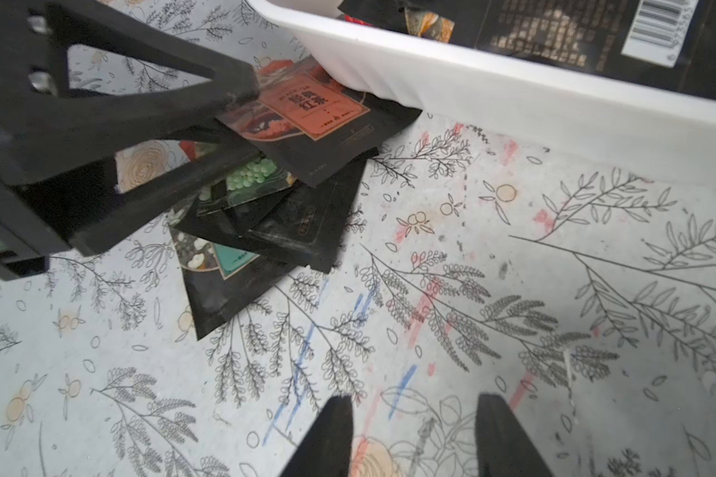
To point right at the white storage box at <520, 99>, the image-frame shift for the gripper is up.
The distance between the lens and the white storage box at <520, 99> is 5 in.
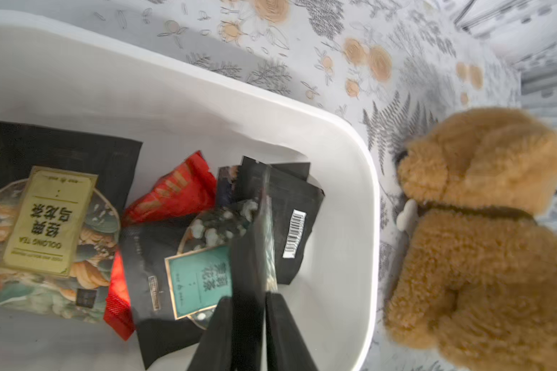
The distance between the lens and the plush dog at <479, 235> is 8 in.
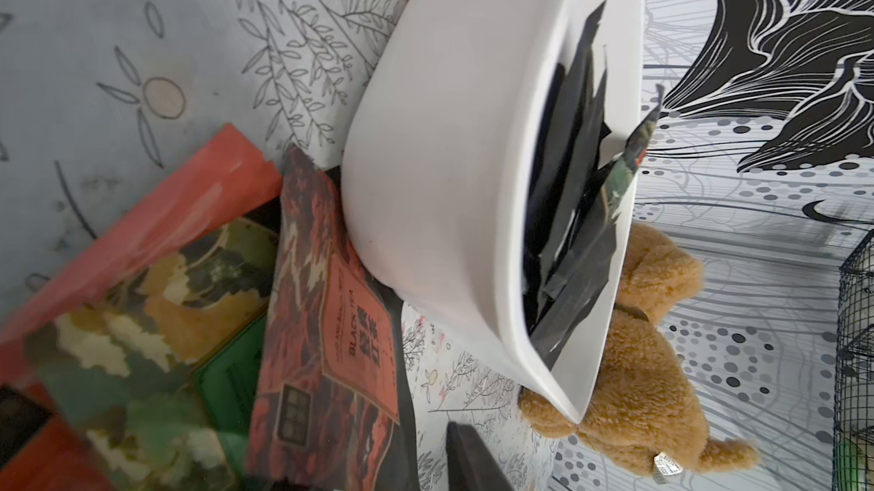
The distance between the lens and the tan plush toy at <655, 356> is 14 in.
